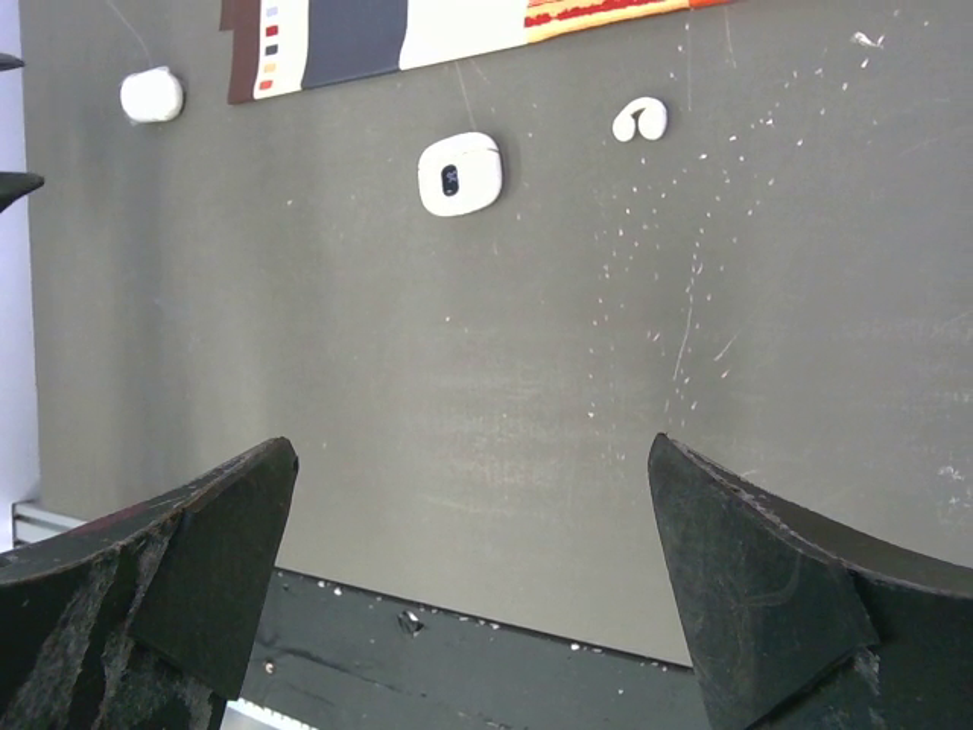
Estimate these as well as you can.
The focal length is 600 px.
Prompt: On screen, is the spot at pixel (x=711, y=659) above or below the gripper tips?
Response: The spot at pixel (x=711, y=659) appears below the gripper tips in the image.

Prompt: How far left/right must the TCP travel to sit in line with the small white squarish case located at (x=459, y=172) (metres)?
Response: Roughly 0.011 meters to the left.

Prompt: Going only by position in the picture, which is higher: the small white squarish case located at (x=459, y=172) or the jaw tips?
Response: In the picture, the small white squarish case located at (x=459, y=172) appears higher than the jaw tips.

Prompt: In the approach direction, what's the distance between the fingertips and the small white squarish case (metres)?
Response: Estimated 0.232 meters.

